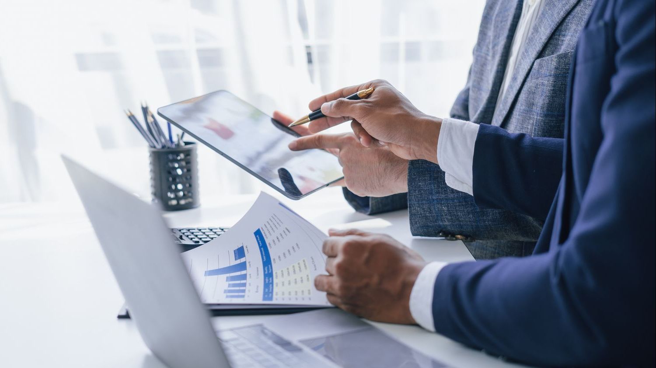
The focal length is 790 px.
> I need the width of the ballpoint pen at pixel <321, 115>. Measure in centimetres. Number only.
1.1
> Identify whichever of the printed report page at pixel <260, 260> and the ballpoint pen at pixel <321, 115> lies farther from the camera.
ballpoint pen
> From where this photo was taken, how far away is the white dress shirt cuff at pixel <457, 153> (centimetres)? Number only.
91.4
